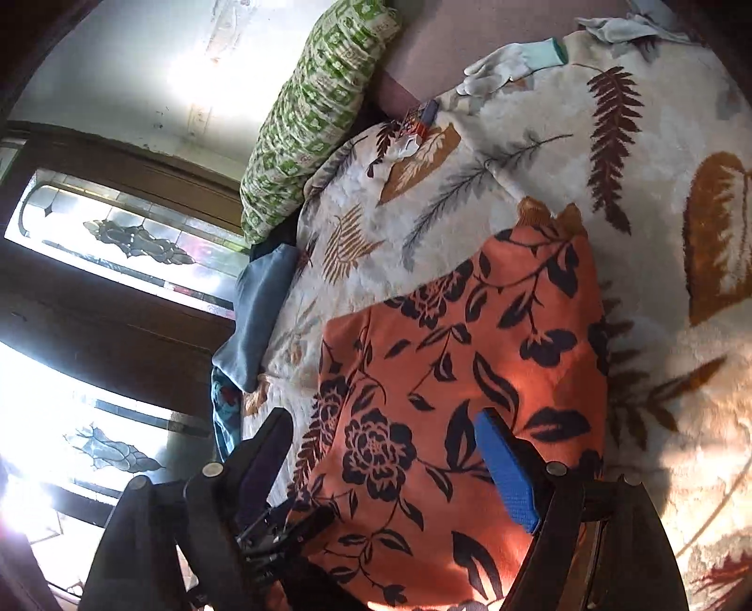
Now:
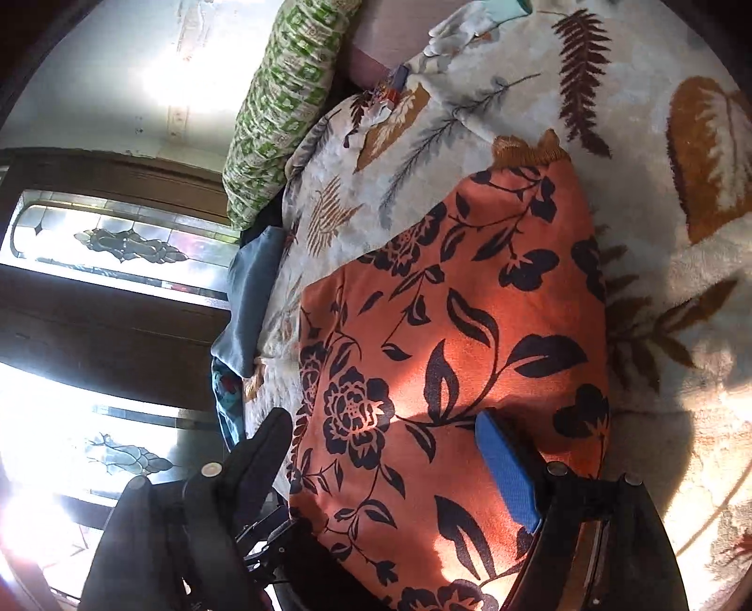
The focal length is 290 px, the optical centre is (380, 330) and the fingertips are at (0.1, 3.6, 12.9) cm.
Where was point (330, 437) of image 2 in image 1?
[348, 468]
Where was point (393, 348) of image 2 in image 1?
[419, 399]
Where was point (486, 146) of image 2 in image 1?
[513, 203]
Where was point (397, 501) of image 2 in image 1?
[414, 532]
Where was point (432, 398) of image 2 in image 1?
[452, 447]
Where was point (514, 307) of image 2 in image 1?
[533, 380]
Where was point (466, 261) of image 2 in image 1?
[491, 327]
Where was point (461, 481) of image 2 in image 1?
[477, 521]
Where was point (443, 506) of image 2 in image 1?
[459, 540]
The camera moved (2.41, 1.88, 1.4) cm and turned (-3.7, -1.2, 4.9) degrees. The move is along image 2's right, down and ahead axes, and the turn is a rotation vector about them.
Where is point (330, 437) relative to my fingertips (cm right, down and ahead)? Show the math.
In image 1: (348, 468)
Lens distortion: small
With the camera's turn undone = (348, 468) rotated by (3.7, 1.2, -4.9) degrees = (366, 447)
Parallax in x = 366 - 330 = 36 px
Pixels from centre = 366 - 380 = -14 px
Depth = (focal length * move right - pixels from centre * move ahead) / parallax = (290 * 2.41 - (-14) * 1.4) / 36 = (698.9 - (-19.6)) / 36 = 718.5 / 36 = 20.0 cm
Right of the camera ~ -3.7 cm
Down from the camera ~ 7.8 cm
Offset = (right, down, depth) - fingertips = (-3.7, 7.8, 20.0) - (0.1, 3.6, 12.9) = (-3.8, 4.2, 7.1) cm
Is that point where the fingertips would close? no
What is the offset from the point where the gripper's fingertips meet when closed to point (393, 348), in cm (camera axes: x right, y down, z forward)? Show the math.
In image 1: (419, 399)
Lens distortion: small
With the camera's turn undone = (419, 399) rotated by (3.7, 1.2, -4.9) degrees = (430, 376)
Parallax in x = 430 - 393 = 37 px
Pixels from centre = 430 - 380 = 50 px
Depth = (focal length * move right - pixels from centre * move ahead) / parallax = (290 * 2.41 - 50 * 1.4) / 37 = (698.9 - 70) / 37 = 628.9 / 37 = 17.0 cm
Right of the camera = (x - centre x) * depth / focal length = (393 - 380) * 17.0 / 290 = 0.8 cm
Down from the camera = (y - centre y) * depth / focal length = (348 - 330) * 17.0 / 290 = 1.1 cm
Offset = (right, down, depth) - fingertips = (0.8, 1.1, 17.0) - (0.1, 3.6, 12.9) = (0.7, -2.5, 4.1) cm
Is that point where the fingertips would close? no
